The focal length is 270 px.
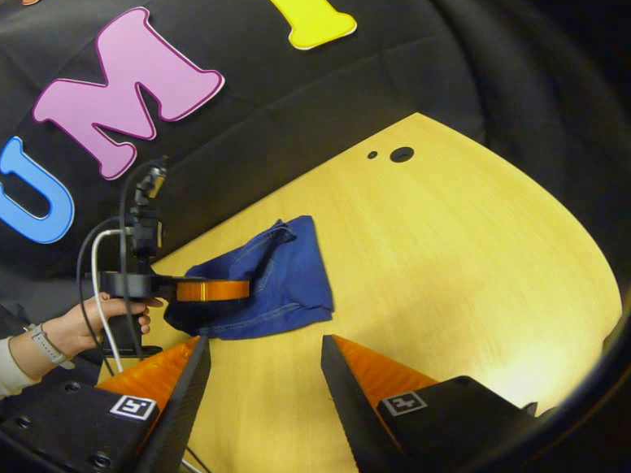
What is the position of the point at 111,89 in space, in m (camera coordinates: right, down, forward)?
(-0.388, -0.343, 0.320)

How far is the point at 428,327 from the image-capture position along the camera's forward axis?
0.927 ft

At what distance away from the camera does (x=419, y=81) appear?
52.4 centimetres

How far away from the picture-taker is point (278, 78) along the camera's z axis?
0.440 meters

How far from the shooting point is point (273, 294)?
0.417 m

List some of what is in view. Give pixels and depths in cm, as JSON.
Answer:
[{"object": "pale wooden table", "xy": [465, 268], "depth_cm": 30.5}, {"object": "folded blue denim jeans", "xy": [270, 276], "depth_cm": 44.9}]

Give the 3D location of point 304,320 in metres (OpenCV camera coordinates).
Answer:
(-0.011, 0.140, 0.366)

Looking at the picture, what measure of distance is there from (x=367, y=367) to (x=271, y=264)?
369 mm

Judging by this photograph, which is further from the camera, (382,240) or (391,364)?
(382,240)

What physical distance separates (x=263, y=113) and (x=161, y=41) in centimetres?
28.9

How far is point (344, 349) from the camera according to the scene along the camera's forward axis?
0.439 ft

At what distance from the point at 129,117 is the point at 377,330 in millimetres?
625

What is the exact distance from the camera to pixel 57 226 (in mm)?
468

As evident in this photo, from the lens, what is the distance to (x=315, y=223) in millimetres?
516

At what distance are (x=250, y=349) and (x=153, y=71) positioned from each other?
0.615 m

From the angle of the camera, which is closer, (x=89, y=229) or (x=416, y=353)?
(x=416, y=353)

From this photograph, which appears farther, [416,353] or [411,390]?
[416,353]

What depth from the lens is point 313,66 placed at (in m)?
0.439
